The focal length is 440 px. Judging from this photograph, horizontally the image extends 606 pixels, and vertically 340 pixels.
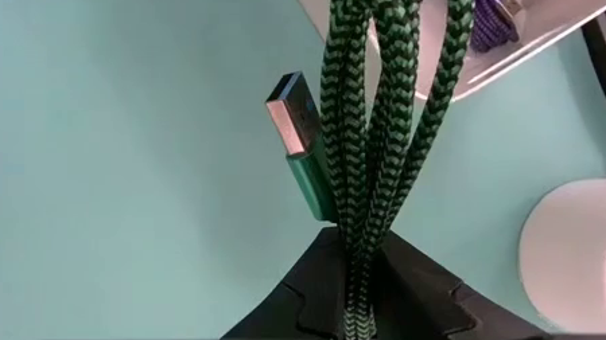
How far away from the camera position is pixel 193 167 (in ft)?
0.84

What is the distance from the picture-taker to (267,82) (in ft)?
0.85

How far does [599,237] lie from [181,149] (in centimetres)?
22.8

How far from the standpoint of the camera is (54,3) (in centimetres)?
25.4

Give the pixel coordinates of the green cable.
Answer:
[381,98]

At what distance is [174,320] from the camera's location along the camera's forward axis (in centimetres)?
25.8

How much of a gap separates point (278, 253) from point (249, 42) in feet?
0.41

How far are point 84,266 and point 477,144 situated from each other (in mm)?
247

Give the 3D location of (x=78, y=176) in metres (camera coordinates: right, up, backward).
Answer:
(-0.127, -0.004, -0.253)

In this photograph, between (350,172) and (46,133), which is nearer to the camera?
(350,172)

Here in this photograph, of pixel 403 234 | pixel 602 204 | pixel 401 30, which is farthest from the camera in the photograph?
pixel 403 234

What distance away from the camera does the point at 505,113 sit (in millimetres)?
272

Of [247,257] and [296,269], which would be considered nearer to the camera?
[296,269]

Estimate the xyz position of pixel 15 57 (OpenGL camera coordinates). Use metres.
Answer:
(-0.161, 0.064, -0.252)

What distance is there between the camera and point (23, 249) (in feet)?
0.83

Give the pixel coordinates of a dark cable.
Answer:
[492,8]

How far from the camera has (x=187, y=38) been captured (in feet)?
0.84

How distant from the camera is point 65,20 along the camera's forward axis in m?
0.25
